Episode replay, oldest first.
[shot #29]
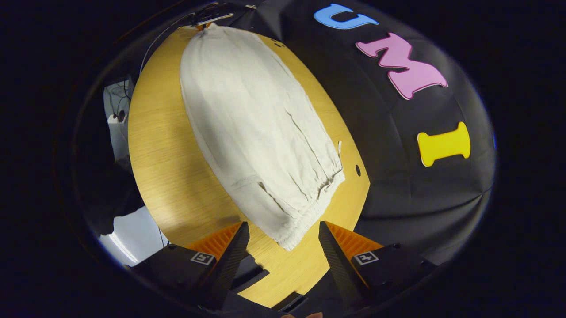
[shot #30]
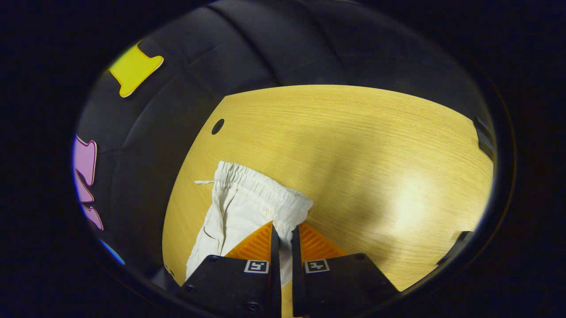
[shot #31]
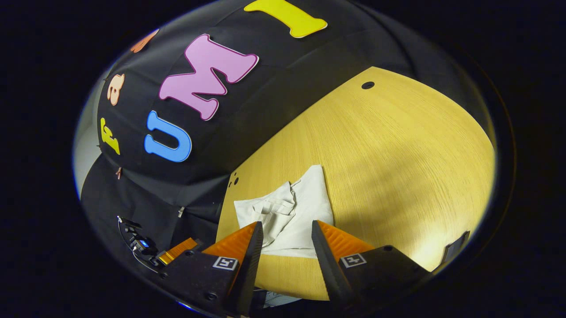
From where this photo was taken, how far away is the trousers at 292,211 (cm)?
30.0 cm
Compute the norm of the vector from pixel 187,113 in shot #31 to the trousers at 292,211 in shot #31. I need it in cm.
58.1 cm
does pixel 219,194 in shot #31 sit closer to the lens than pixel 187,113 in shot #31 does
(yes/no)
No
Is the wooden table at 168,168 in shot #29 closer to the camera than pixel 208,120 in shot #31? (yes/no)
Yes
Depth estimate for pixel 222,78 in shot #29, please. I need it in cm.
19.3 cm
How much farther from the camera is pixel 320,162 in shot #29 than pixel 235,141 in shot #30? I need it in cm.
5.4 cm
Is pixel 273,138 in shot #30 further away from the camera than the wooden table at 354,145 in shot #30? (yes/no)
Yes
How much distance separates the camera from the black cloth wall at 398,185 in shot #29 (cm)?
50.8 cm
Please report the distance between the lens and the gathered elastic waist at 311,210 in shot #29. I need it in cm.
24.0 cm
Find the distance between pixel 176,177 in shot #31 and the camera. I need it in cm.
75.7 cm
